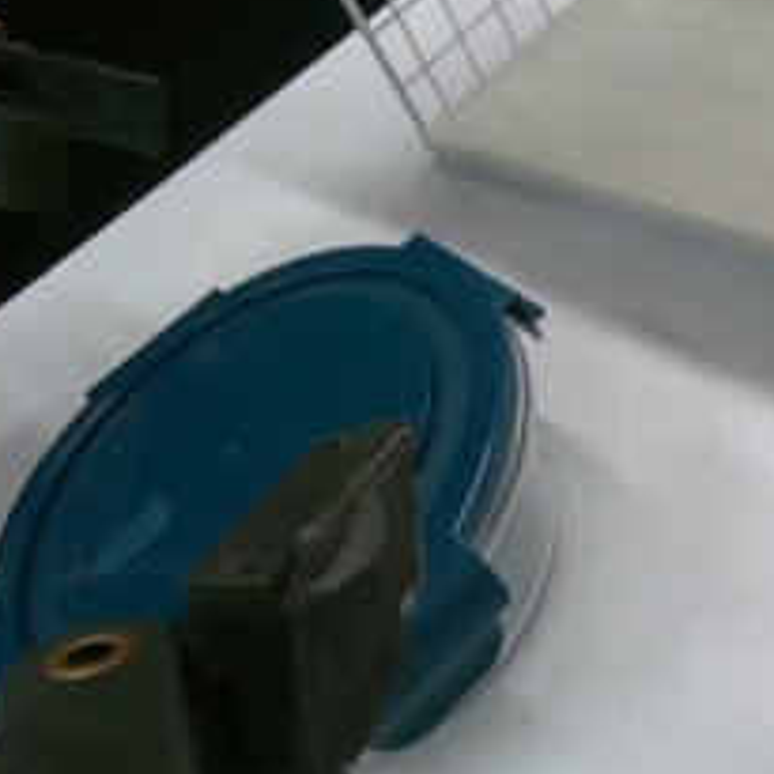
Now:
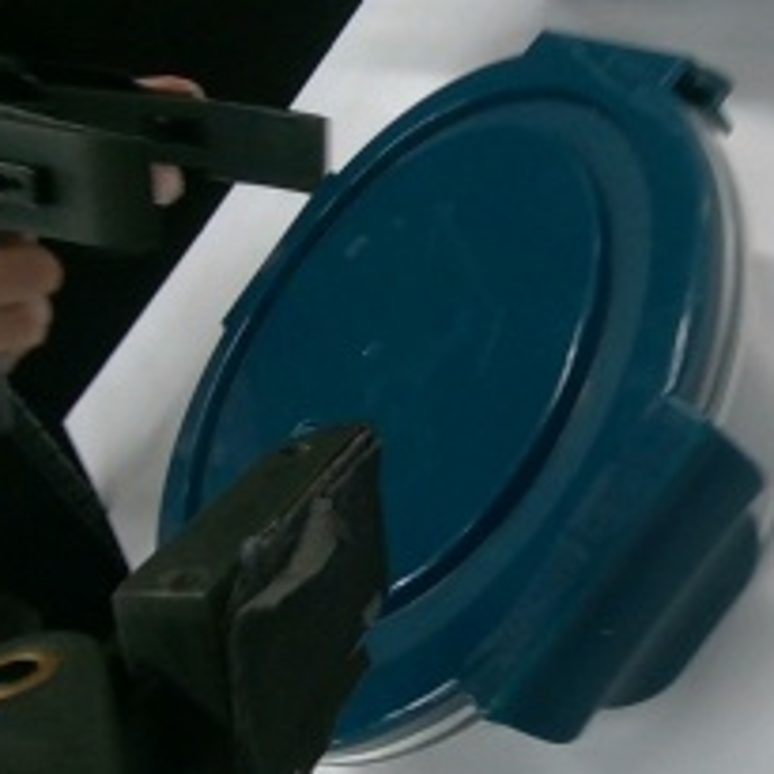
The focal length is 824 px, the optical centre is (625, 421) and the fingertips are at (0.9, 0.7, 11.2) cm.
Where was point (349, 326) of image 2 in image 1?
[211, 426]
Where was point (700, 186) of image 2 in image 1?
[506, 375]
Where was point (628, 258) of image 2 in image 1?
[448, 419]
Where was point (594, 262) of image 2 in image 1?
[423, 417]
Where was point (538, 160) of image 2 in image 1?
[392, 330]
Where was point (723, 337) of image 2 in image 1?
[503, 490]
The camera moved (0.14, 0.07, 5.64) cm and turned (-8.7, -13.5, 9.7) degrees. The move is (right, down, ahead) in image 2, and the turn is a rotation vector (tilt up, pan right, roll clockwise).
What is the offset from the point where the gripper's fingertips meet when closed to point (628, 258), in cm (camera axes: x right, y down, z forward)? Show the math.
In image 1: (448, 419)
Lens distortion: small
Without the rotation = (448, 419) rotated by (8.7, 13.5, -9.7) degrees = (635, 308)
Disparity in y = 308 − 258 = 50 px
Pixels from centre = 308 − 421 = -113 px
Depth = (focal length × move down − pixels from centre × move ahead) ÷ disparity = (824 × 0.07 − (-113) × 5.64) ÷ 50 = (57.68 − (-637.32)) ÷ 50 = 695 ÷ 50 = 13.9 cm
Right of the camera = (x − centre x) × depth ÷ focal length = (628 − 625) × 13.9 ÷ 824 = 0.1 cm
Down from the camera = (y − centre y) × depth ÷ focal length = (258 − 421) × 13.9 ÷ 824 = -2.7 cm
Offset = (right, down, depth) − fingertips = (0.1, -2.7, 13.9) − (0.9, 0.7, 11.2) = (-0.8, -3.4, 2.7) cm
Between the fingers? no
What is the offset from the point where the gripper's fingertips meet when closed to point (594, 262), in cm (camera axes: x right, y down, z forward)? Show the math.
In image 1: (423, 417)
Lens distortion: small
Without the rotation = (423, 417) rotated by (8.7, 13.5, -9.7) degrees = (611, 310)
Disparity in y = 310 − 262 = 48 px
Pixels from centre = 310 − 421 = -111 px
Depth = (focal length × move down − pixels from centre × move ahead) ÷ disparity = (824 × 0.07 − (-111) × 5.64) ÷ 48 = (57.68 − (-626.04)) ÷ 48 = 683.72 ÷ 48 = 14.2 cm
Right of the camera = (x − centre x) × depth ÷ focal length = (594 − 625) × 14.2 ÷ 824 = -0.5 cm
Down from the camera = (y − centre y) × depth ÷ focal length = (262 − 421) × 14.2 ÷ 824 = -2.7 cm
Offset = (right, down, depth) − fingertips = (-0.5, -2.7, 14.2) − (0.9, 0.7, 11.2) = (-1.4, -3.4, 3.0) cm
Between the fingers? no
